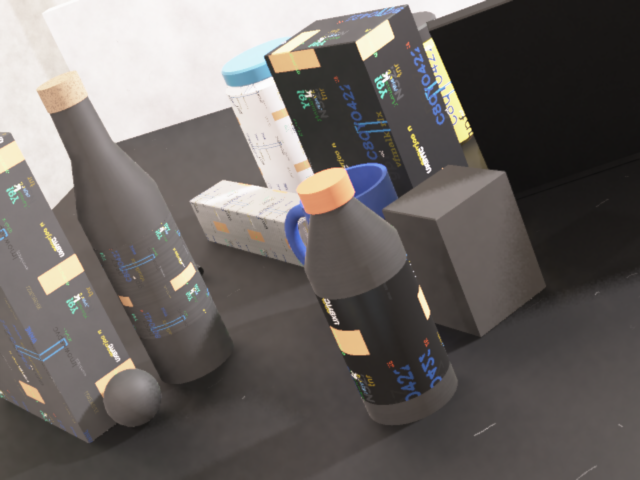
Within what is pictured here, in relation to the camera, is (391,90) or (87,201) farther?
(391,90)

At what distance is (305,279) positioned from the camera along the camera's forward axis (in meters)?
0.93

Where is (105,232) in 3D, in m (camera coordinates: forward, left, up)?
(0.808, 0.147, 0.005)

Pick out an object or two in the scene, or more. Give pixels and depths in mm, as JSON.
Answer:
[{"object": "box", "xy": [366, 96], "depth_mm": 872}]

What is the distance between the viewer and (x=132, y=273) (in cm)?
81.9

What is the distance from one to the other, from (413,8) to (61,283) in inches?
27.73

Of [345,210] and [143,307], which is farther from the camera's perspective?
[143,307]

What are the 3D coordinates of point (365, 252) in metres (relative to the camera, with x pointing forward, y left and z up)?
(0.656, -0.025, -0.007)

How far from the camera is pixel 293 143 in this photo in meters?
1.02

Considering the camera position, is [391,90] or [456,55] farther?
[391,90]

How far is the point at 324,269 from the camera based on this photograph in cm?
66.2

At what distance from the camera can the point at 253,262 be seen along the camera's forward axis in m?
1.01

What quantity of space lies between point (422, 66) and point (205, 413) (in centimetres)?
31.0

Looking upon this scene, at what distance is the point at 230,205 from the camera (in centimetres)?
102.3

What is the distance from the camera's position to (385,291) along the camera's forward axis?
2.176 feet

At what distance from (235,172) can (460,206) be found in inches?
21.66

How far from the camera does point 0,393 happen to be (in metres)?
0.95

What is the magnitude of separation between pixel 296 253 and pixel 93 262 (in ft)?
1.17
